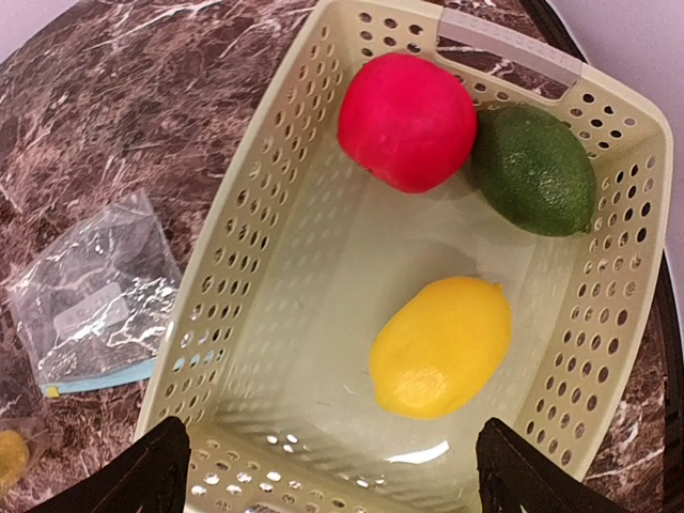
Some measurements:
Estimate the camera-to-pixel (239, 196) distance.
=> 17.4 centimeters.
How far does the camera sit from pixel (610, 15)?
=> 21.8 centimeters.
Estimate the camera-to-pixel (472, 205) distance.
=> 22.2 centimeters.
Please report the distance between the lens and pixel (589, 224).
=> 17.4 centimeters.
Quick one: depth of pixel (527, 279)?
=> 21.2 centimeters.
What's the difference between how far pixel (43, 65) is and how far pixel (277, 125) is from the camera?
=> 12.8 centimeters.
